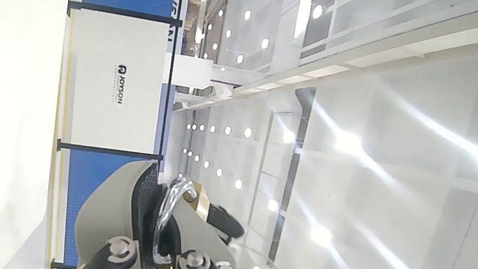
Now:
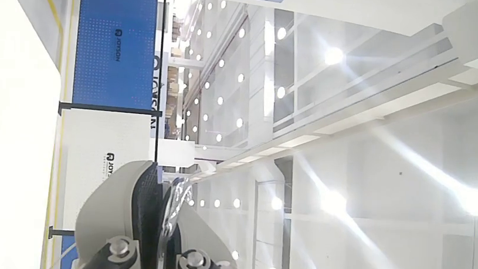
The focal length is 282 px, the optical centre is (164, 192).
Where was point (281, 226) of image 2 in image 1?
[289, 160]
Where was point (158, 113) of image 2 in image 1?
[177, 23]
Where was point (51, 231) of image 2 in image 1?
[60, 143]
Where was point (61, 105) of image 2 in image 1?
[70, 4]
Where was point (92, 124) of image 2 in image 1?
[103, 29]
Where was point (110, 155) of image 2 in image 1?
[122, 68]
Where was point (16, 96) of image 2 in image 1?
out of view
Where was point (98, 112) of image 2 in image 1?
[111, 16]
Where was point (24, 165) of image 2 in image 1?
[30, 66]
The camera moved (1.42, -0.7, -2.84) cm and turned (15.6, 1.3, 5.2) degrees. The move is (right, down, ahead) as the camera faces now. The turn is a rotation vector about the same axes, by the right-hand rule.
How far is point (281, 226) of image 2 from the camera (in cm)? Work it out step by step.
In image 1: (289, 160)
Lens distortion: small
Without the rotation = (289, 160) rotated by (-15.6, -1.3, -5.2) degrees = (282, 226)
Shift in x = 282 - 281 = 1 px, too small to triangulate
Depth ≈ 814.9 cm
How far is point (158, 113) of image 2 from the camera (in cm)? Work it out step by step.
In image 1: (177, 23)
Lens distortion: small
Without the rotation = (177, 23) rotated by (-15.6, -1.3, -5.2) degrees = (159, 114)
Shift in x = 159 - 158 = 1 px, too small to triangulate
Depth ≈ 326.1 cm
